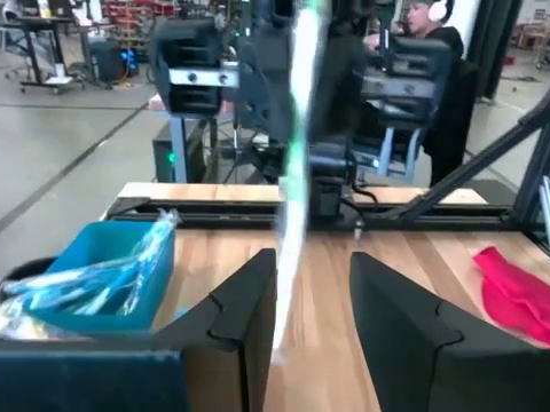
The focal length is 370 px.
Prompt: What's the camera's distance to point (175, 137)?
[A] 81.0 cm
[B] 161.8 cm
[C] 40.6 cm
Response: [B]

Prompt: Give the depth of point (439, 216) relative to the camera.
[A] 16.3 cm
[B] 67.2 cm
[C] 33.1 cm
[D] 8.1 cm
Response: [B]

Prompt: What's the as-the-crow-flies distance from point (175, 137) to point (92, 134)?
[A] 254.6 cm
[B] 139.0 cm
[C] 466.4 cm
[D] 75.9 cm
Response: [A]

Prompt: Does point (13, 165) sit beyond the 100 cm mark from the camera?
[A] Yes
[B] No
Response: [A]

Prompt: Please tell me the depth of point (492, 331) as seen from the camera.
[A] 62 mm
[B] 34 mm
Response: [A]

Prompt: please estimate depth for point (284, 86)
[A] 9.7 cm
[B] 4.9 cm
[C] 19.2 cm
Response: [C]

